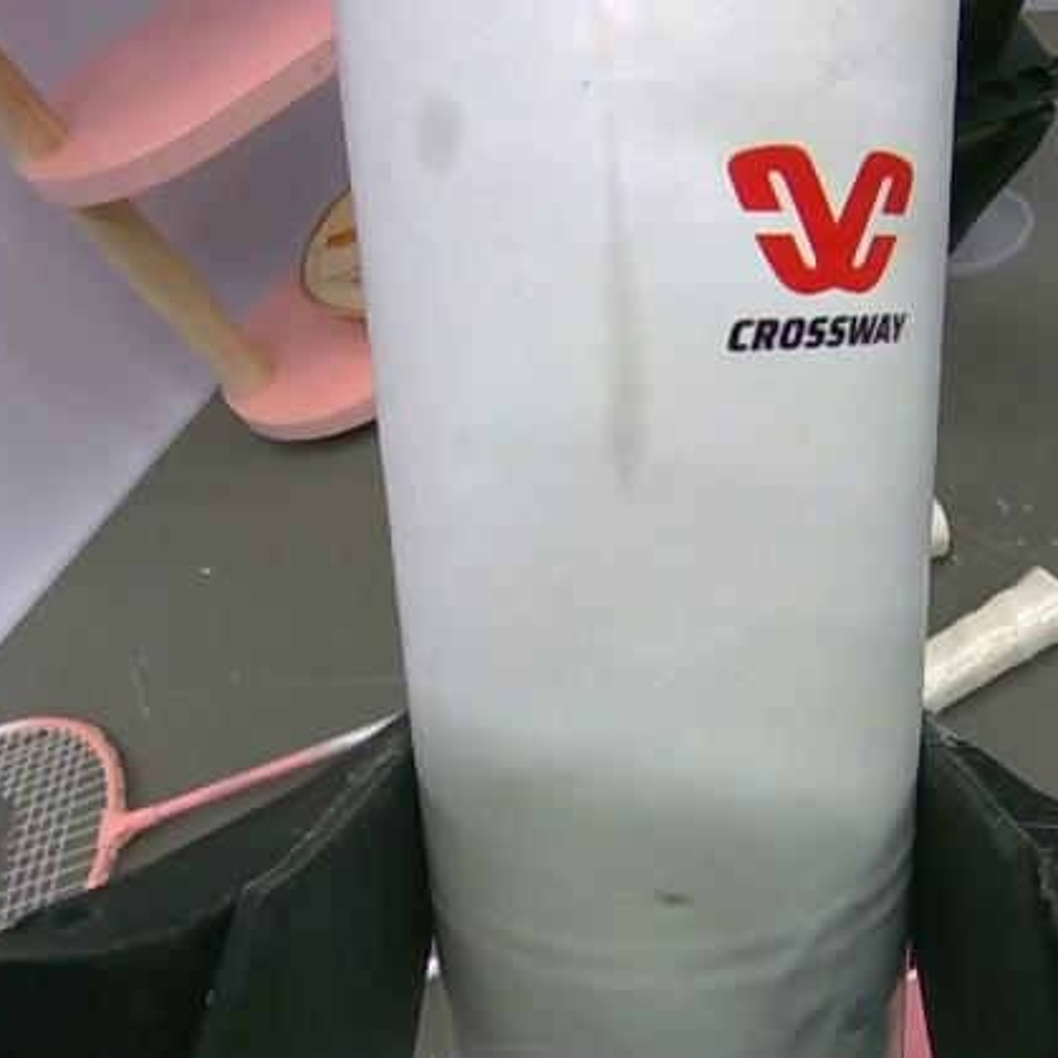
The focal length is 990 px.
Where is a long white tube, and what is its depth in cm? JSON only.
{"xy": [650, 225], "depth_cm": 8.1}
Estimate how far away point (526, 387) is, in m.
0.09
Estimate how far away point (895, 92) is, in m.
0.09
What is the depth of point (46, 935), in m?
0.07
